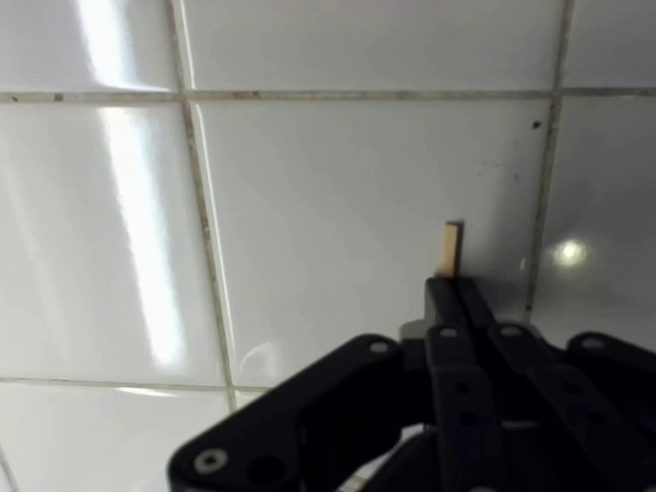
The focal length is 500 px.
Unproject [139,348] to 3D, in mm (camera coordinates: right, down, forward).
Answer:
(-72, 39, 198)

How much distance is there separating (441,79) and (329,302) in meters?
0.083

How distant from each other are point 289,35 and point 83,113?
7.1 cm

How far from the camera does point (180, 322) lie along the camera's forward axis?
0.190 m

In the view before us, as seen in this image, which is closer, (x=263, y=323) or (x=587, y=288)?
(x=587, y=288)

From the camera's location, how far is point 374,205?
0.530 feet

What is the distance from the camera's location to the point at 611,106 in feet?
0.458

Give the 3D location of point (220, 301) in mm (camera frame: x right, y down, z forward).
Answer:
(-39, 20, 184)

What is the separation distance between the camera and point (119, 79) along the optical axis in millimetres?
158

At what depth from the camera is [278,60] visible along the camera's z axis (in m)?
0.149

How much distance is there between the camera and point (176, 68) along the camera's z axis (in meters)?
0.154

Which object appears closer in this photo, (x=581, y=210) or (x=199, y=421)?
(x=581, y=210)

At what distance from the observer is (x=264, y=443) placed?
0.091m

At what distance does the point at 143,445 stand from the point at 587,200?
198 mm

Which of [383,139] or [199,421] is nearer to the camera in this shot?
[383,139]

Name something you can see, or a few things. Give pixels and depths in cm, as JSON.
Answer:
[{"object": "thin light-wood stick", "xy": [450, 248], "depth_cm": 16.3}]

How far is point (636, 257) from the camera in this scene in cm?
15.5

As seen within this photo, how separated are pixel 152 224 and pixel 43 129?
4.4 cm
